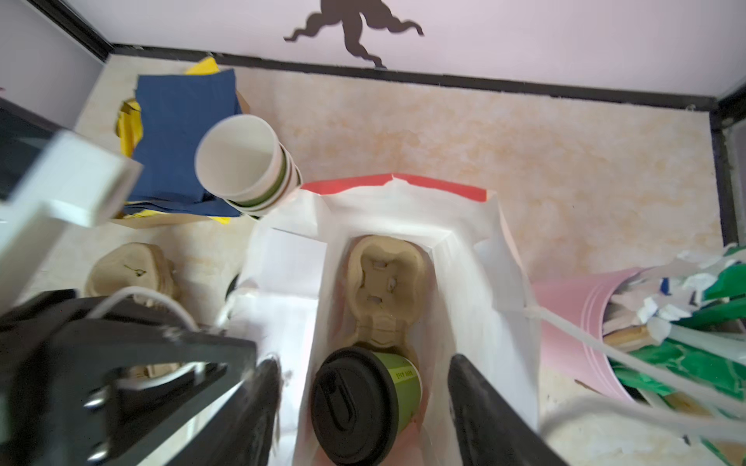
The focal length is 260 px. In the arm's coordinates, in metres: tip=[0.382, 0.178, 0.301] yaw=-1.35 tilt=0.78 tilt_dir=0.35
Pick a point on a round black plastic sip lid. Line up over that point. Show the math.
Round black plastic sip lid: pixel (353, 393)
Spot straight below the gripper: (384, 325)
Error right in the picture ≈ -0.023 m
Error up in the picture ≈ -0.045 m
Picture right, in the arm's axes = (cos(yaw), sin(yaw)) = (cos(-1.35), sin(-1.35)) = (0.219, -0.976)
Picture up, in the arm's axes = (-sin(yaw), cos(yaw)) = (0.976, 0.219)
Move = error right * picture right + error up * picture up = -0.023 * (0.219, -0.976) + (-0.045) * (0.976, 0.219) = (-0.049, 0.013) m
New position = tip + move = (0.382, 0.178) + (-0.049, 0.013) = (0.333, 0.191) m
Length of the move = sqrt((-0.049)^2 + 0.013^2) = 0.051 m
Lined up already (within 0.02 m)? 0.051 >= 0.02, so no
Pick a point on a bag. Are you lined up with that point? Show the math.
Bag: pixel (286, 311)
Spot straight below the gripper: (384, 325)
Error right in the picture ≈ -0.053 m
Error up in the picture ≈ 0.018 m
Picture right, in the arm's axes = (cos(yaw), sin(yaw)) = (cos(-1.35), sin(-1.35)) = (0.219, -0.976)
Picture up, in the arm's axes = (-sin(yaw), cos(yaw)) = (0.976, 0.219)
Move = error right * picture right + error up * picture up = -0.053 * (0.219, -0.976) + 0.018 * (0.976, 0.219) = (0.006, 0.056) m
New position = tip + move = (0.382, 0.178) + (0.006, 0.056) = (0.388, 0.234) m
Length of the move = sqrt(0.006^2 + 0.056^2) = 0.056 m
Lined up (within 0.02 m)? 0.056 >= 0.02, so no
